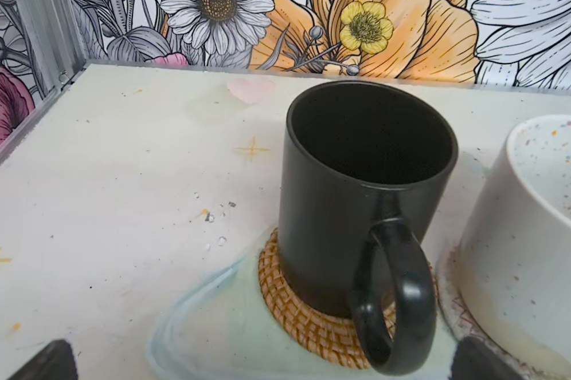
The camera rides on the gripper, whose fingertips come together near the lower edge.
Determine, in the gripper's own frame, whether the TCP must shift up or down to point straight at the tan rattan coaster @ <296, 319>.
down
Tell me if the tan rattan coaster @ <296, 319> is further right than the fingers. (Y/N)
Y
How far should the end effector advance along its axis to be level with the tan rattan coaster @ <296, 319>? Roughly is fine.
9 centimeters
